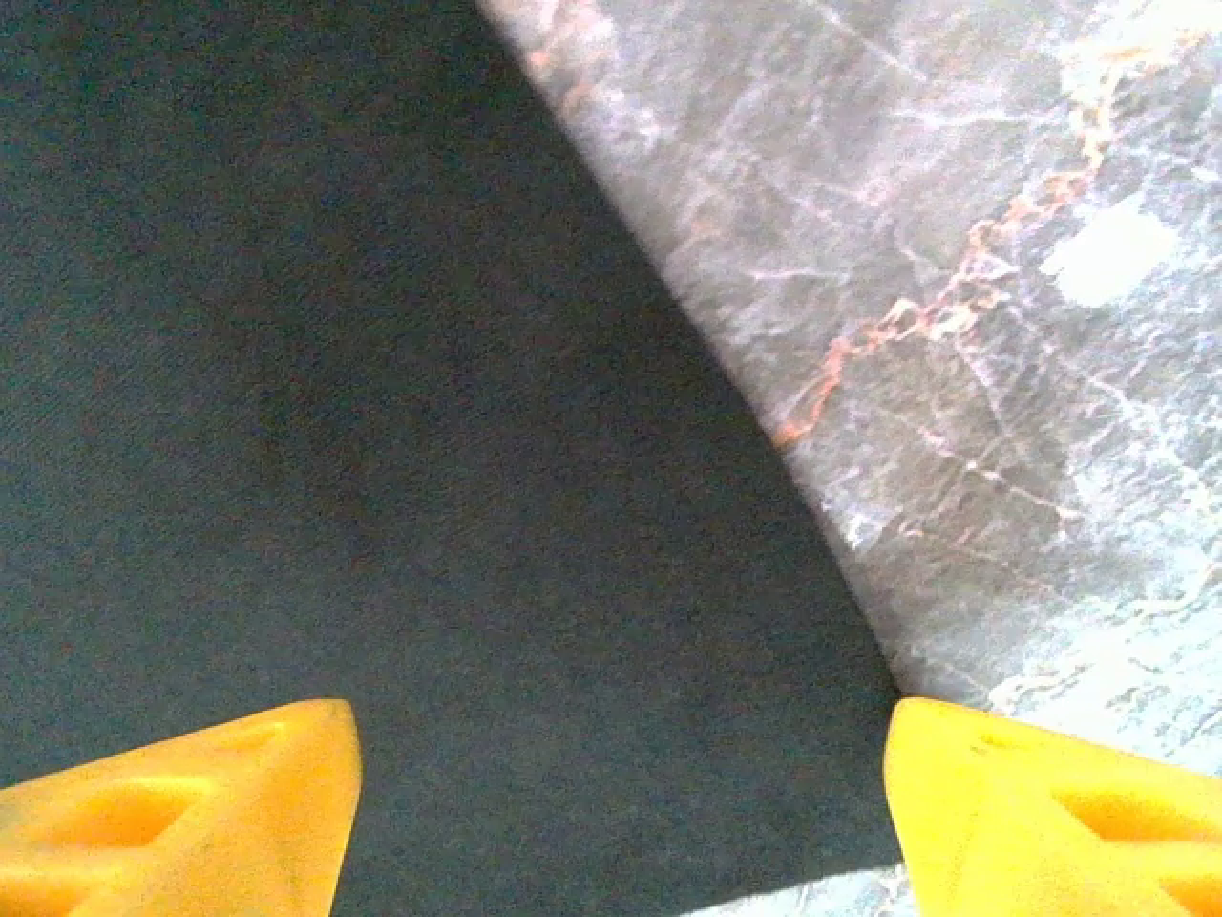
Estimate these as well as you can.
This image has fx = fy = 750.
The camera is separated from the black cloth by 10.0 centimetres.
